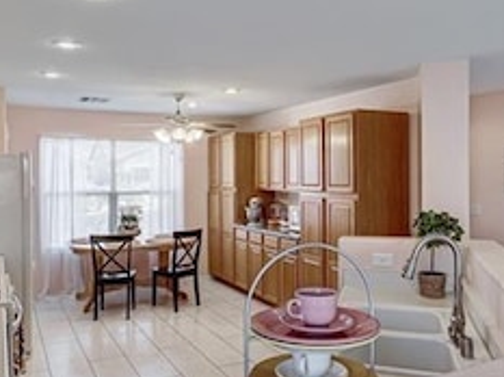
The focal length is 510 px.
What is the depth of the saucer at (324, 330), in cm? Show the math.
Endpoints: (281, 322), (355, 322)
Physical size ≈ 19.8 cm
Apparent size = 355 - 281 = 74 px
Distance from the camera = focal length · physical size / apparent size = 510 · 19.8 / 74 = 136.5 cm
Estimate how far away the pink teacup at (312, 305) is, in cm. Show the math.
Endpoints: (287, 307), (338, 307)
Physical size ≈ 13.6 cm
Apparent size = 338 - 287 = 51 px
Distance from the camera = focal length · physical size / apparent size = 510 · 13.6 / 51 = 136.0 cm
